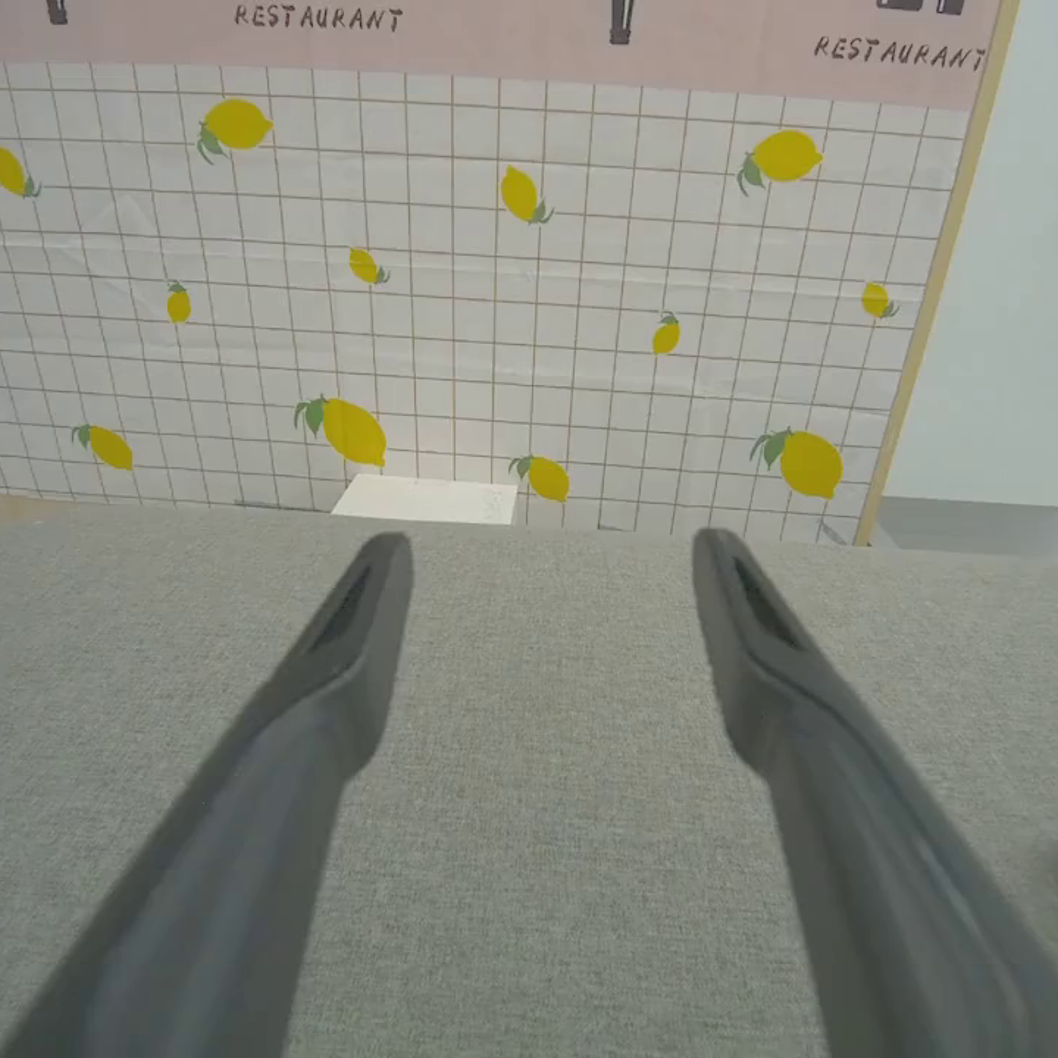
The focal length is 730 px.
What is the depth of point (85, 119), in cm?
79.6
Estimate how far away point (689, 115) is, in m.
0.760
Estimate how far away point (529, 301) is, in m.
0.862
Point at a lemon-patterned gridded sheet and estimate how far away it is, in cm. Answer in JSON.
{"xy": [274, 281], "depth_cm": 87.0}
